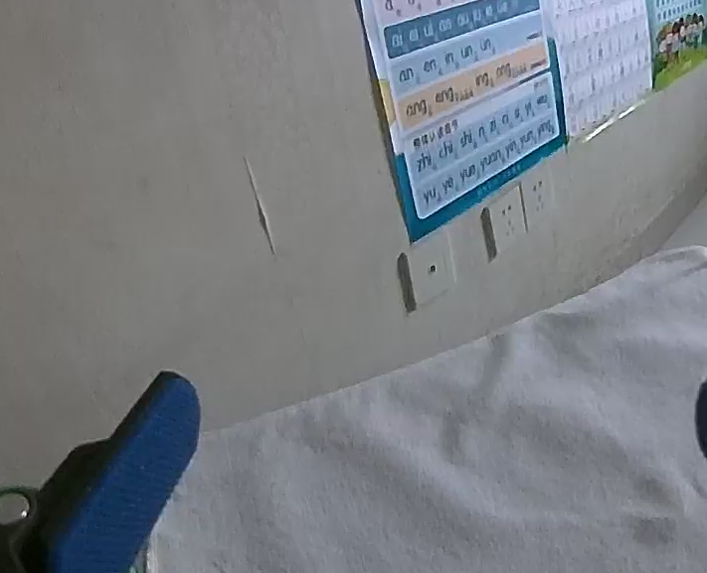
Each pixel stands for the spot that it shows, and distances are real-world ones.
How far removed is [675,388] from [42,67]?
0.582 metres

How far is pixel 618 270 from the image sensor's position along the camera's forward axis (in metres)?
1.213

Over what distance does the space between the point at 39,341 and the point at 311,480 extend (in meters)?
0.304

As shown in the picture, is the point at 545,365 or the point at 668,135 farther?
the point at 668,135

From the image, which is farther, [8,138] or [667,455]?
[8,138]

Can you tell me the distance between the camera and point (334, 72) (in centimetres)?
66.8

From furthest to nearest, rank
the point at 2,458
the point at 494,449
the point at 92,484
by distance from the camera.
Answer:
the point at 2,458 > the point at 494,449 > the point at 92,484

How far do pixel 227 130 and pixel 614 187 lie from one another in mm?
833

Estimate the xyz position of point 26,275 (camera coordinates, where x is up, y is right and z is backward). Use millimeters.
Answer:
(1, -306, -512)

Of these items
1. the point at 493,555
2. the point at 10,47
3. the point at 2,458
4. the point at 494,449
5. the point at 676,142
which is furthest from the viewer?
the point at 676,142

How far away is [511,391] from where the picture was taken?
446 millimetres

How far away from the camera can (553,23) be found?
0.892 m

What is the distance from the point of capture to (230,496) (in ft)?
1.389

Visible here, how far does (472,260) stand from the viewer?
2.948 feet

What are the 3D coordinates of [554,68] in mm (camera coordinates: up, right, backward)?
(357, 325, -916)

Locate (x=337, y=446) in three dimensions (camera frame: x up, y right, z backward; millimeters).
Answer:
(-119, -14, -445)

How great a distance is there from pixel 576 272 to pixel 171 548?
92.5 cm

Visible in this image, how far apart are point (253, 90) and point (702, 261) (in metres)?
0.482

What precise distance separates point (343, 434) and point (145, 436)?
1.189 feet

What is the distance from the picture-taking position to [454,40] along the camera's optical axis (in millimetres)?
767

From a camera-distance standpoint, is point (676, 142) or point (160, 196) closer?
point (160, 196)

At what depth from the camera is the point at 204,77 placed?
1.884 ft

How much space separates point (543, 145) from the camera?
3.093 feet
